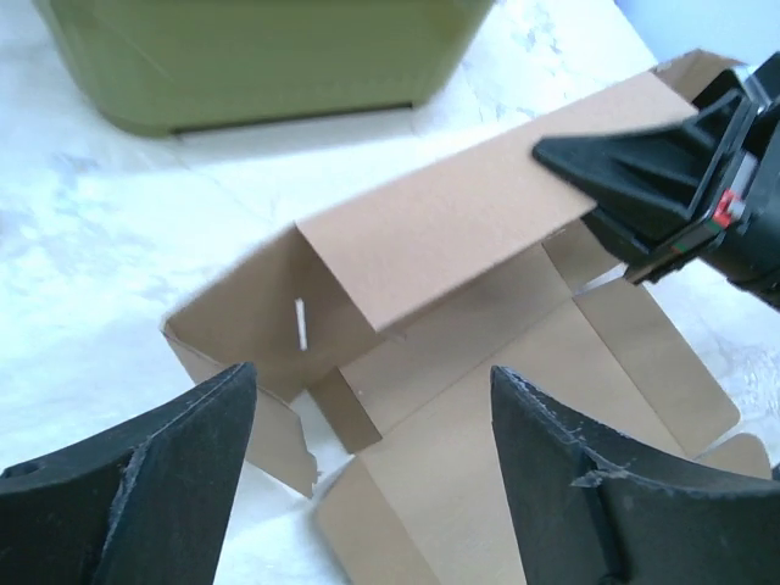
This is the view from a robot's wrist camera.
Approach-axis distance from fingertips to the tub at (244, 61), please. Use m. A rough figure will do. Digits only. 0.27
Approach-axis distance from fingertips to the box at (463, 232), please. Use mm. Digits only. 82
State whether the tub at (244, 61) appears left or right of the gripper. left
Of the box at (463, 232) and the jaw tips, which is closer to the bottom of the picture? the jaw tips
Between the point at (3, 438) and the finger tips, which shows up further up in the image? the finger tips
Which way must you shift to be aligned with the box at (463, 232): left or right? right
